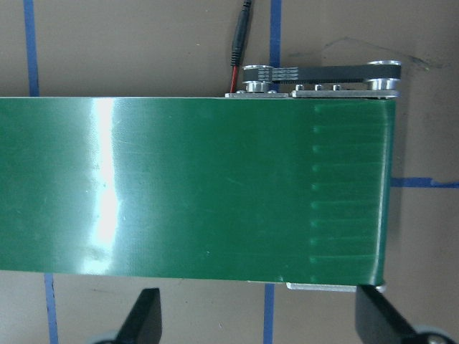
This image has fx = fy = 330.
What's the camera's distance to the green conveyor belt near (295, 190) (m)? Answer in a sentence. The green conveyor belt near (295, 190) lies at roughly 0.267 m from the camera.
